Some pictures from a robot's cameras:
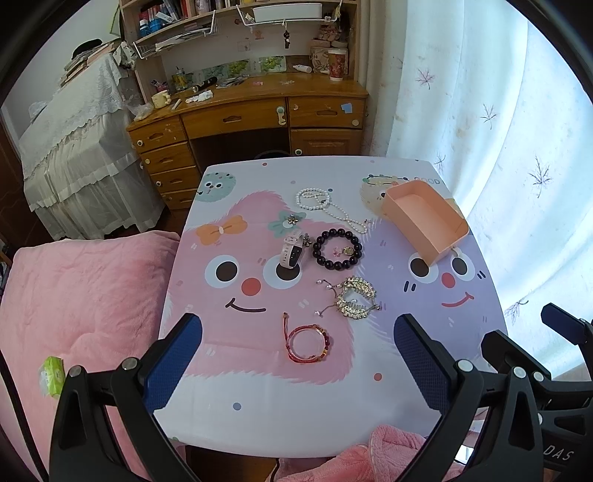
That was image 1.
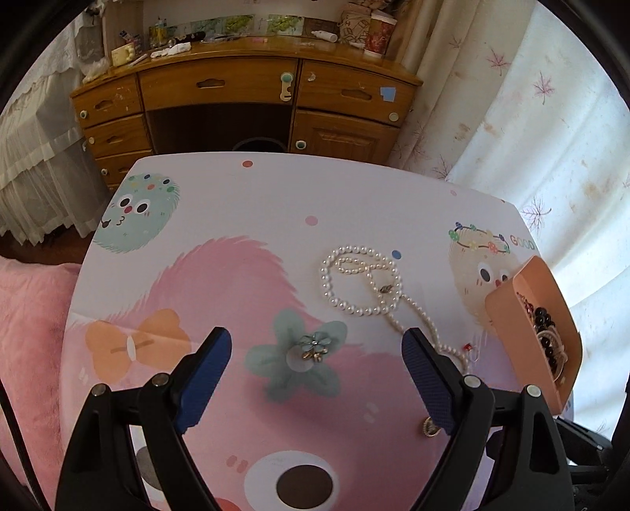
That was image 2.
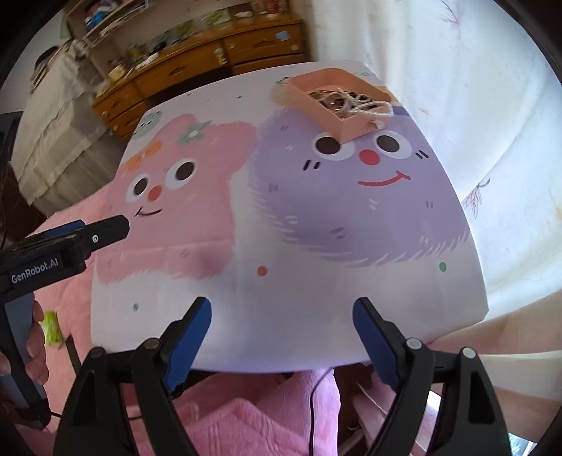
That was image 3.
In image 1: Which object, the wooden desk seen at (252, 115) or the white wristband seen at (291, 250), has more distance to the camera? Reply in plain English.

As for the wooden desk seen at (252, 115) and the white wristband seen at (291, 250), the farther away is the wooden desk.

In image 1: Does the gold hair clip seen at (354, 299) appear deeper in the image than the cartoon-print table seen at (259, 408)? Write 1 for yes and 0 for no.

1

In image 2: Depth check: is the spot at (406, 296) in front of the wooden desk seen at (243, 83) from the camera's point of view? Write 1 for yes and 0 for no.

1

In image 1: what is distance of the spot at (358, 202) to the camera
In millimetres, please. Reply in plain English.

The distance between the lens and the spot at (358, 202) is 481 millimetres.

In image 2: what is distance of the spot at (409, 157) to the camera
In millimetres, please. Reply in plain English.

The distance from the camera to the spot at (409, 157) is 631 millimetres.

